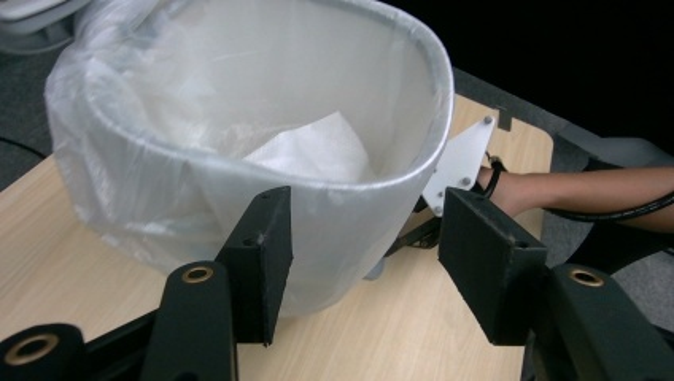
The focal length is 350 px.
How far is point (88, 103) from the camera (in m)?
0.170
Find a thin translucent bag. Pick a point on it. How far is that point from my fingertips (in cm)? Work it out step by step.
Where the fingertips would meet: pixel (368, 210), depth ≈ 11.2 cm
Thin translucent bag: pixel (194, 84), depth ≈ 27.3 cm
Ahead = object depth - fingertip depth = 27.3 - 11.2 = 16.1 cm
Right of the fingertips ≈ -12.2 cm
Down from the fingertips ≈ -9.0 cm
Distance = sqrt(ahead^2 + right^2 + down^2) = sqrt(16.1^2 + (-12.2)^2 + (-9.0)^2) = 22.1 cm
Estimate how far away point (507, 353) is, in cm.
36.7
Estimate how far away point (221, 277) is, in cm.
6.6
